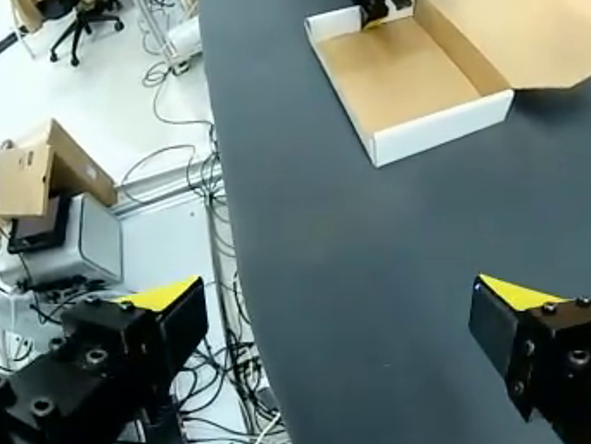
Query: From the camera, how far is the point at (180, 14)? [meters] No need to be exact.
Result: 1.79
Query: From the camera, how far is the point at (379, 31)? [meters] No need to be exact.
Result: 0.38
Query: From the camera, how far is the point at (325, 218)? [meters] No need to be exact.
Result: 0.29
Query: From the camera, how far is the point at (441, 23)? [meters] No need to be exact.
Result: 0.33
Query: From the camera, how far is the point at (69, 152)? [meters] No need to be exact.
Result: 1.08
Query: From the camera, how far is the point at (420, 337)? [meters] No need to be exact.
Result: 0.24
